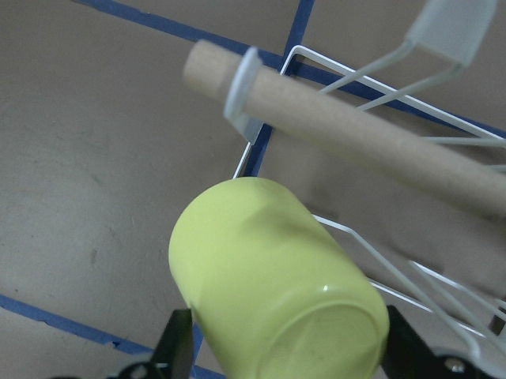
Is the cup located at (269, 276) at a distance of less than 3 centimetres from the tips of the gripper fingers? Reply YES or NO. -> NO
